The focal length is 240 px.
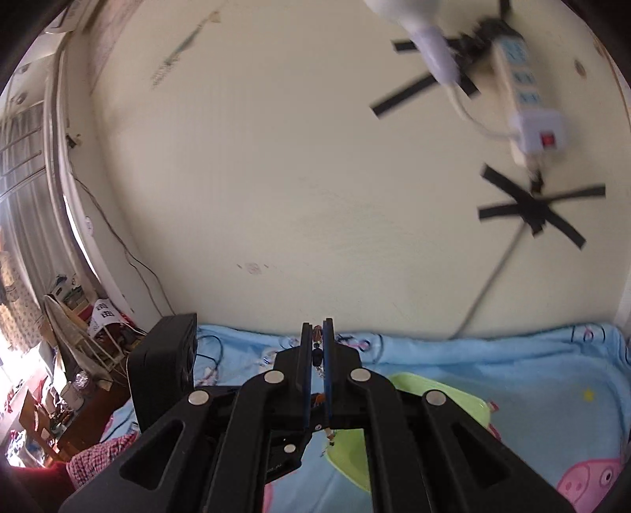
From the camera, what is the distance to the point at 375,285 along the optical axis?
37.7 centimetres

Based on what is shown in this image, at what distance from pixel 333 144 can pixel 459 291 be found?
0.276 meters

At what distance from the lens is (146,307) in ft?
2.413

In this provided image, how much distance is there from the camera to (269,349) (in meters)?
0.537

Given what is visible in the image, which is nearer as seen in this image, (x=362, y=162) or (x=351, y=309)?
(x=362, y=162)

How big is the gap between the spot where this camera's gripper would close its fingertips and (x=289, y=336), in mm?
420

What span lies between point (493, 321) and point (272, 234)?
0.404m

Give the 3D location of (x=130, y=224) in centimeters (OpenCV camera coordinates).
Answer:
(-67.7, -16.1, 67.3)

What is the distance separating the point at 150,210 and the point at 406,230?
67.2cm

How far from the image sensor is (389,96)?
0.226 meters

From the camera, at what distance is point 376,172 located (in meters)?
0.287

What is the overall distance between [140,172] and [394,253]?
2.228ft

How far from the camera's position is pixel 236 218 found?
1.419 ft

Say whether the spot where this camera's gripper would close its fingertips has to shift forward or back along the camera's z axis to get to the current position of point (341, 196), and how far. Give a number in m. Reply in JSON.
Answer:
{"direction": "forward", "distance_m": 0.197}

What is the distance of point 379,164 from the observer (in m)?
0.279

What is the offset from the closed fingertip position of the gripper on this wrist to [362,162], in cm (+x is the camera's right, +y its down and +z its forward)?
(5.7, -17.4, 15.8)

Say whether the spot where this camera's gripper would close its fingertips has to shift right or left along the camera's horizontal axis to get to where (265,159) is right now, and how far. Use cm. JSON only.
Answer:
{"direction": "left", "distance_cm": 8.2}

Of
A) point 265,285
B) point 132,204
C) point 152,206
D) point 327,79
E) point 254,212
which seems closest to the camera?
point 327,79

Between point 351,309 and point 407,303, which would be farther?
point 351,309

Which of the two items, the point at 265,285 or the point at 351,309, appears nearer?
the point at 351,309

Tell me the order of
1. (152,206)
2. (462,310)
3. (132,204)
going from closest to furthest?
(462,310) < (152,206) < (132,204)

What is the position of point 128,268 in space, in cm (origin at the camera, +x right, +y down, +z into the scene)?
(-68.3, 0.0, 68.2)

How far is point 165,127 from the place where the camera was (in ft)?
1.293

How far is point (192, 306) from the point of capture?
2.337ft

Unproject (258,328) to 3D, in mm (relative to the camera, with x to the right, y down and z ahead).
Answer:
(-149, 153, 593)

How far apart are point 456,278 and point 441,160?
16.7 cm

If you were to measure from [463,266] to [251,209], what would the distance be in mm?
355
